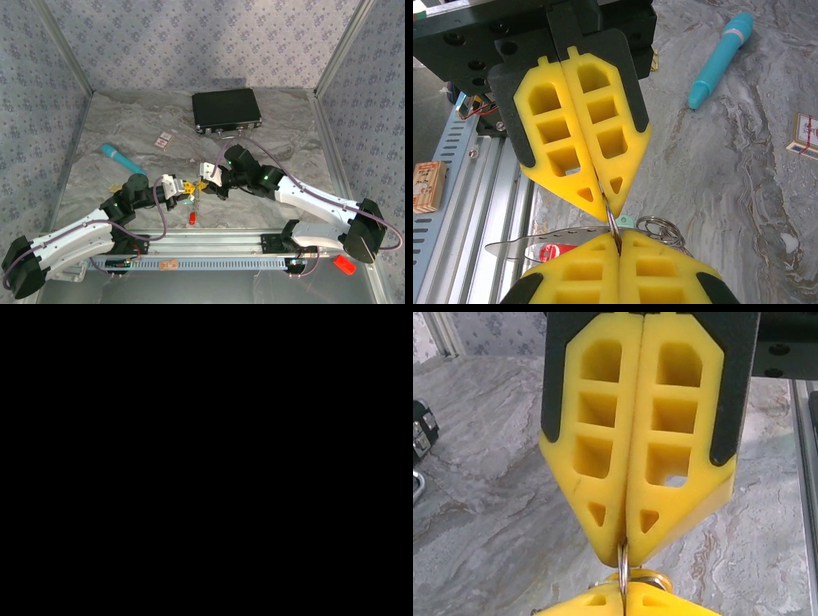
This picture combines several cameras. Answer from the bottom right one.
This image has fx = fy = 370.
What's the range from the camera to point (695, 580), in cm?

30.1

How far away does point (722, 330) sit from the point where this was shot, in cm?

8.3

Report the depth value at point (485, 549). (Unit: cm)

35.7

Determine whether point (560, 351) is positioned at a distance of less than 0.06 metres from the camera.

no

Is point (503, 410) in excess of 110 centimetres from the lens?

no

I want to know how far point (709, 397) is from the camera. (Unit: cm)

8.4

